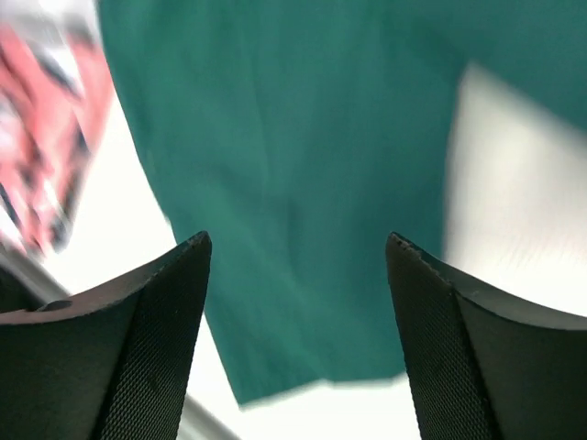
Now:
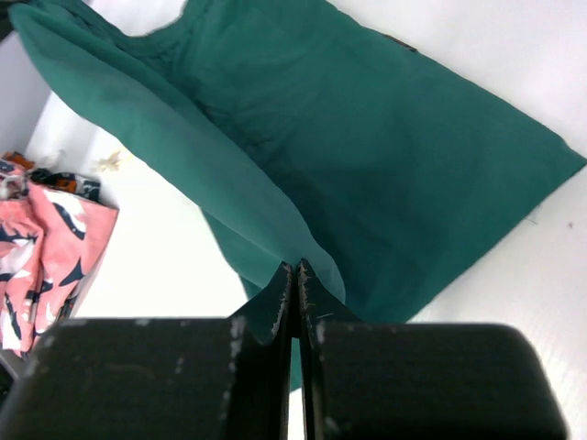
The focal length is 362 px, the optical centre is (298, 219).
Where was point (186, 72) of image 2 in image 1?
out of view
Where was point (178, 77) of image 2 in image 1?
out of view
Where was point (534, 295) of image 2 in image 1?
out of view
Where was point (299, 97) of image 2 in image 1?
out of view
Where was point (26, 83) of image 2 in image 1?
out of view
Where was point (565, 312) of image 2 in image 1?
out of view
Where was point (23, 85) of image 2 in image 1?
out of view
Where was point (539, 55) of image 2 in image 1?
out of view
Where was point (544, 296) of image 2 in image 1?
out of view
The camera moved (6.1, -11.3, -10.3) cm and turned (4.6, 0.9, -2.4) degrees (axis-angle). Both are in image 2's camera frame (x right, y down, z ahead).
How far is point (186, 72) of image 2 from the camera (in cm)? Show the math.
In image 1: out of view, so can't triangulate
Depth by eye ≈ 44.5 cm
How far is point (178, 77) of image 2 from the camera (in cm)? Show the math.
In image 1: out of view, so can't triangulate
Depth by eye ≈ 44.4 cm
